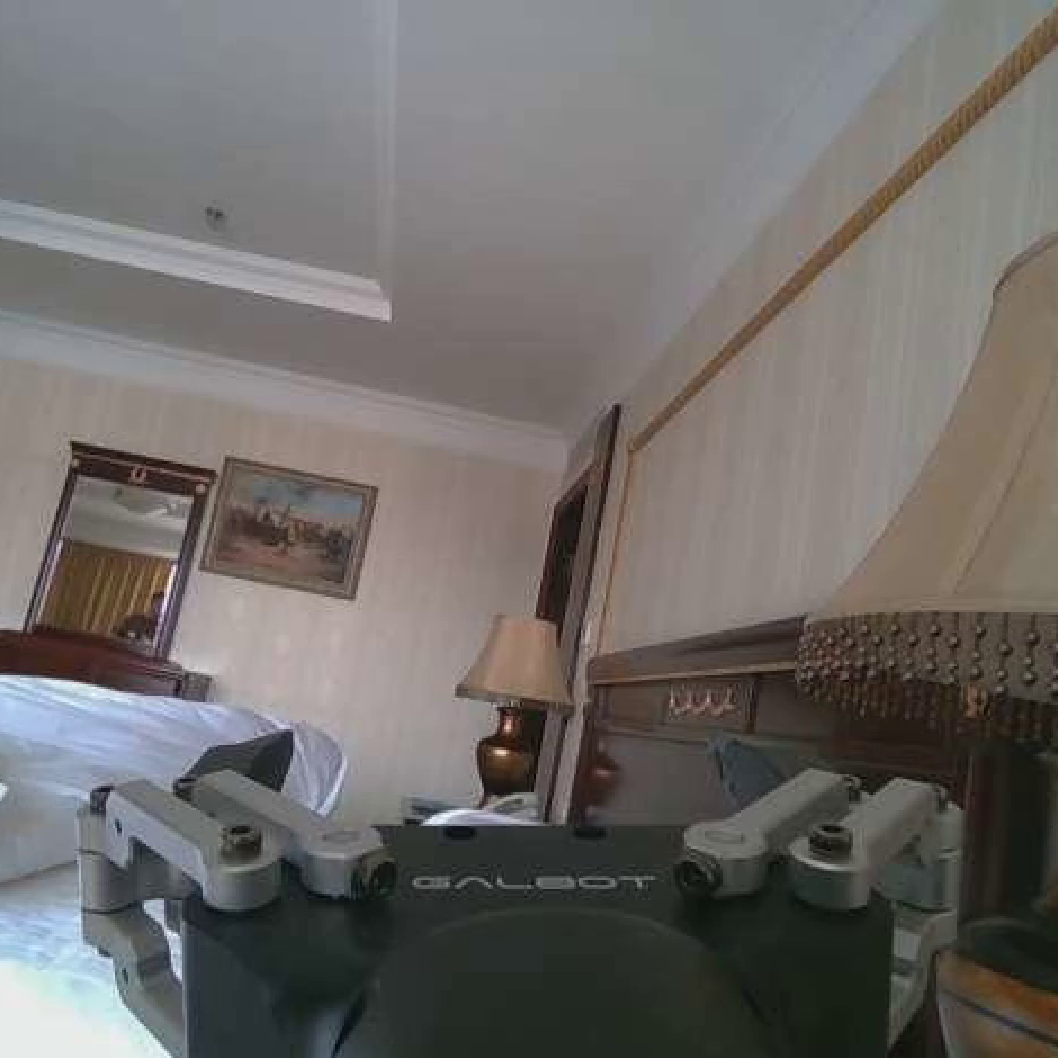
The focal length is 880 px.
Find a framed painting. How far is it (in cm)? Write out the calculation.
Pixel: (287, 527)
Edge pixels: (214, 513), (366, 544)
Size in pixels = √((366 − 214)² + (544 − 513)²) = 155 px
True size ≈ 76.8 cm
Depth = focal length × true size ÷ size in pixels = 880 × 76.8 ÷ 155 = 436.0 cm
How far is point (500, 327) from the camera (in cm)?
352.4
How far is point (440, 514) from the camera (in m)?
4.474
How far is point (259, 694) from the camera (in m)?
4.240
